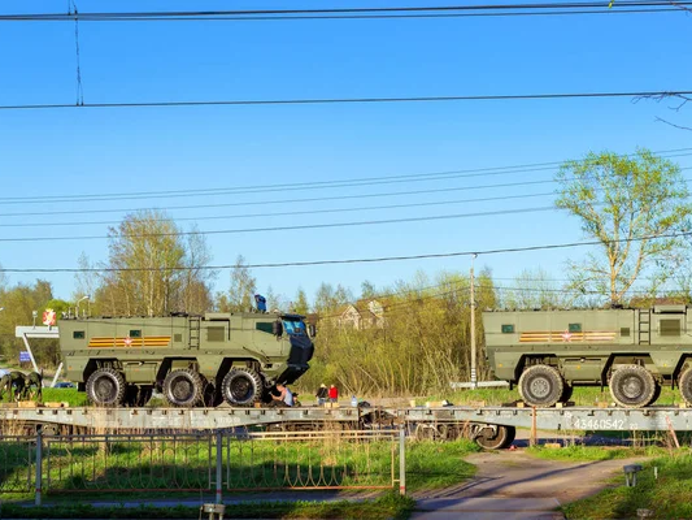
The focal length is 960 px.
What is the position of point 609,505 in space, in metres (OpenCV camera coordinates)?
(3.82, 3.55, 13.91)

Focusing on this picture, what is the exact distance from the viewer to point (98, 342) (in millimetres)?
29651

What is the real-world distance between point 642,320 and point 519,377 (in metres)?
3.69

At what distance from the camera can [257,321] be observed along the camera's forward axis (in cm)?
2842

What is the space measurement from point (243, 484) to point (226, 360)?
1163 centimetres

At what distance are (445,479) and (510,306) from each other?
3843cm

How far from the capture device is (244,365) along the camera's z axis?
2851 centimetres

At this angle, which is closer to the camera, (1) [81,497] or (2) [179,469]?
(1) [81,497]

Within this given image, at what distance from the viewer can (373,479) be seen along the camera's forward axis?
1673cm

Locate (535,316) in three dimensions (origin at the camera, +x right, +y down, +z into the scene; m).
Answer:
(5.25, 1.57, 26.61)

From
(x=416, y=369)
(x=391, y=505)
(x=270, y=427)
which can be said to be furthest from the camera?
(x=416, y=369)

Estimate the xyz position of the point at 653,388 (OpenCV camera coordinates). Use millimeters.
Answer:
(8222, 3418, 25644)

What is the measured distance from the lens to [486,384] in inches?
1643

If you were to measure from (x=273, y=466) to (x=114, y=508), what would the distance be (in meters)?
5.47

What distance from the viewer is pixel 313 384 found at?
4813 centimetres

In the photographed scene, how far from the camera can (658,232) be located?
4564 cm

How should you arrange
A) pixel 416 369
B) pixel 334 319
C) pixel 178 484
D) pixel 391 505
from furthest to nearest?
pixel 334 319, pixel 416 369, pixel 178 484, pixel 391 505

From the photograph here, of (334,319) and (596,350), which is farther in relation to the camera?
(334,319)

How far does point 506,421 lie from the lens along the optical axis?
22753 millimetres

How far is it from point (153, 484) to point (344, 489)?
3624 millimetres

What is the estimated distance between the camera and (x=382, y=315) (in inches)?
1978

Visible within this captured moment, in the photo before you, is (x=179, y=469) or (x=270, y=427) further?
(x=270, y=427)

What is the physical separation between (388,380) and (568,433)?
611 inches
